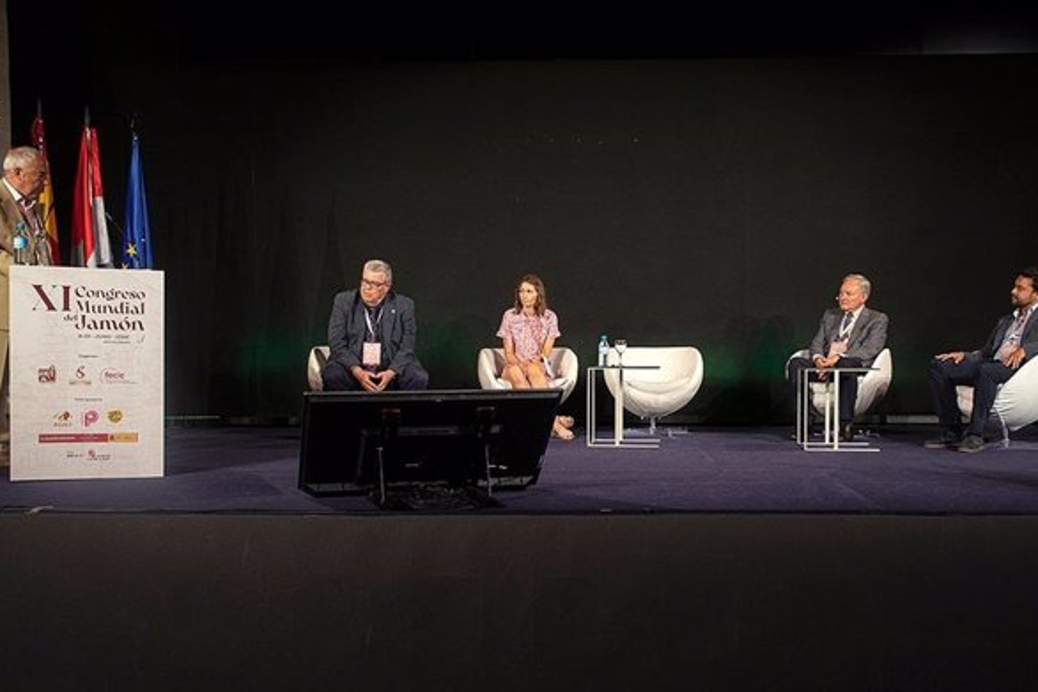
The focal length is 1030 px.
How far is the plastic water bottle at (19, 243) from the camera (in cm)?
484.8
